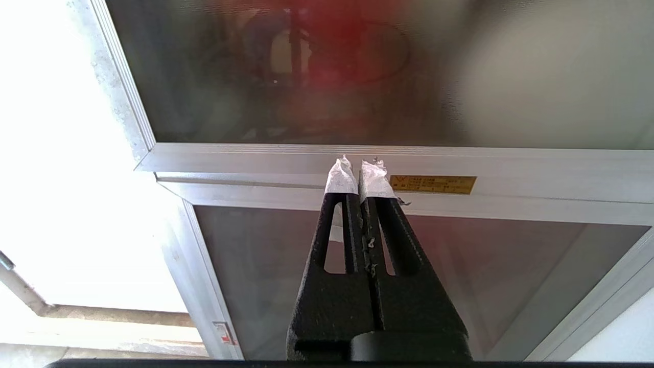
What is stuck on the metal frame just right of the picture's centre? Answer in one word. Sticker
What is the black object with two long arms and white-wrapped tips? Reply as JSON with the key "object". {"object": "gripper"}
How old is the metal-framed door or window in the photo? I can't tell its age from the photo.
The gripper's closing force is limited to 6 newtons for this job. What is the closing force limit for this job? The closing force limit is 6 newtons.
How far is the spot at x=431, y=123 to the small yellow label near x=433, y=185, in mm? I get 60 mm.
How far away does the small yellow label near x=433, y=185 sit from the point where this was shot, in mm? Depth: 321 mm.
